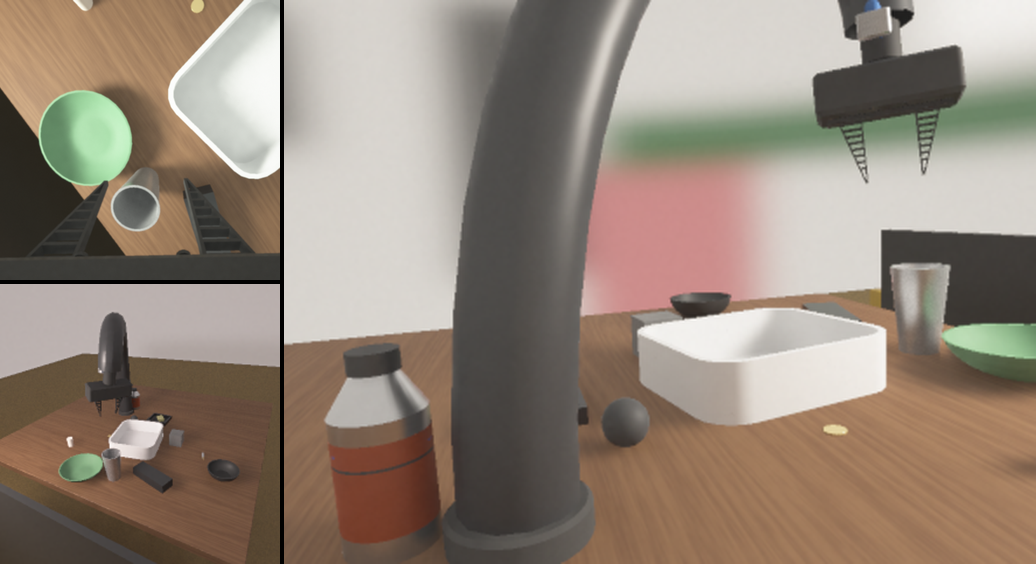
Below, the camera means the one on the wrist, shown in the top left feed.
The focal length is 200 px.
how far is it point (19, 225) to point (257, 170)
A. 209 mm
B. 311 mm
C. 687 mm
D. 462 mm
D
The cup near (138, 201) from point (159, 60), distance?
A. 946 mm
B. 237 mm
C. 1891 mm
D. 473 mm
B
Estimate depth: the cup near (138, 201).
A. 517 mm
B. 332 mm
B
